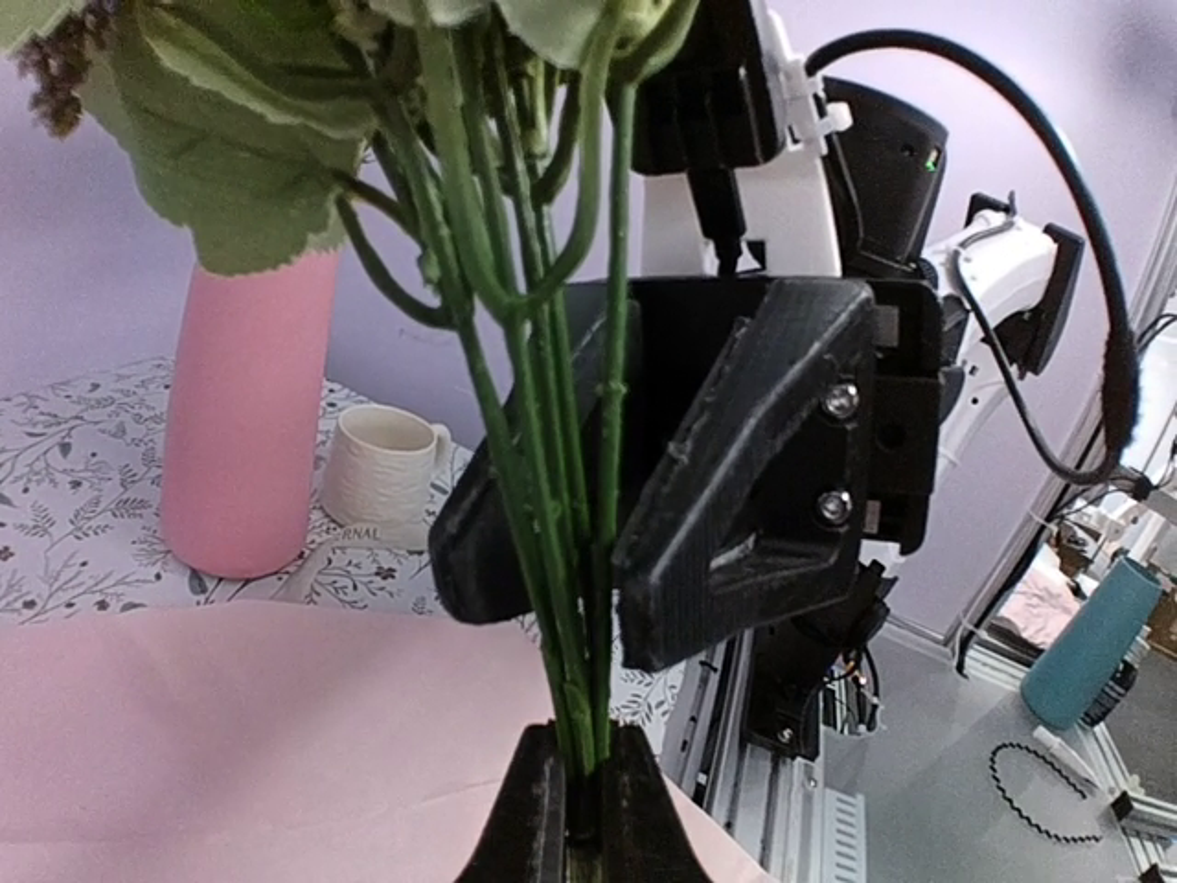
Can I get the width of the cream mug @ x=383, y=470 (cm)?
9.2
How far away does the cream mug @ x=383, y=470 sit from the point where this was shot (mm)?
501
